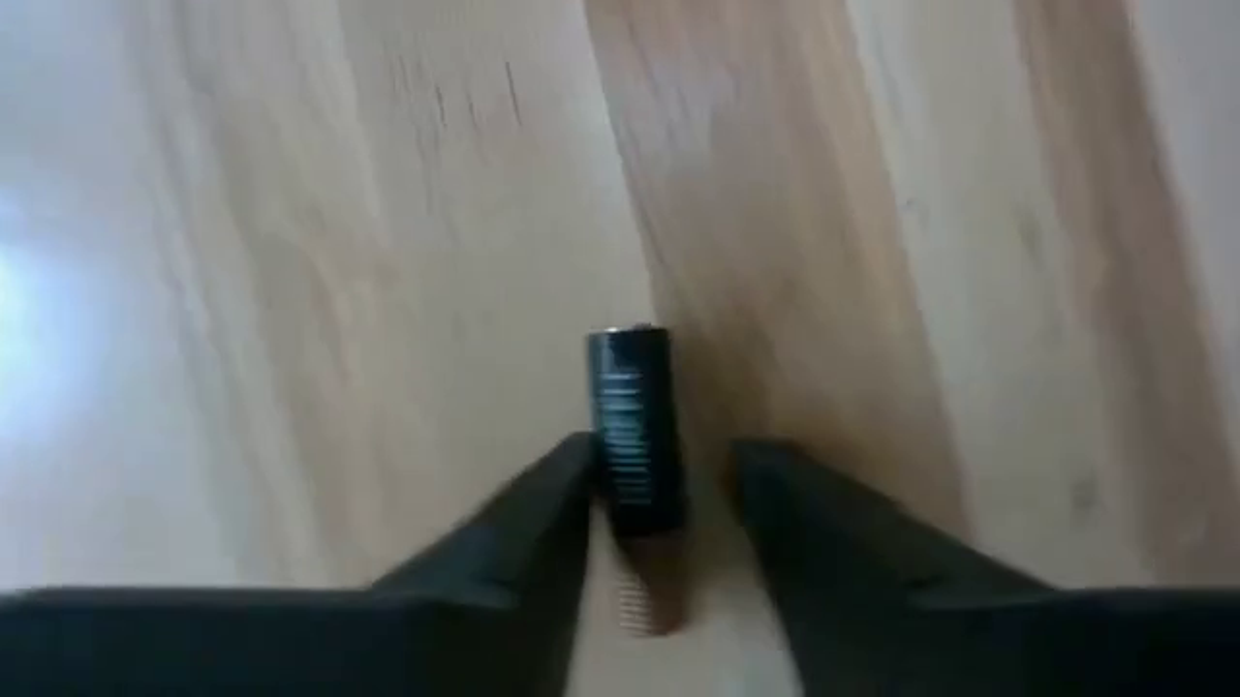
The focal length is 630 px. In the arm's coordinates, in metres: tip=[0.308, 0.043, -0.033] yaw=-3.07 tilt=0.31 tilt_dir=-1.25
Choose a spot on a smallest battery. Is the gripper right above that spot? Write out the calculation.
Smallest battery: pixel (630, 351)
Spot straight below the gripper: (682, 464)
Error right in the picture ~ -0.006 m
Error up in the picture ~ 0.022 m
Picture right, in the arm's axes = (cos(yaw), sin(yaw)) = (cos(-3.07), sin(-3.07)) = (-0.997, -0.072)
Picture up, in the arm's axes = (-sin(yaw), cos(yaw)) = (0.072, -0.997)
Move = error right * picture right + error up * picture up = -0.006 * (-0.997, -0.072) + 0.022 * (0.072, -0.997) = (0.008, -0.022) m
New position = tip + move = (0.308, 0.043) + (0.008, -0.022) = (0.316, 0.021) m
Distance to move = sqrt(0.008**2 + (-0.022)**2) = 0.023 m
Lined up (within 0.02 m)? 0.023 >= 0.02, so no
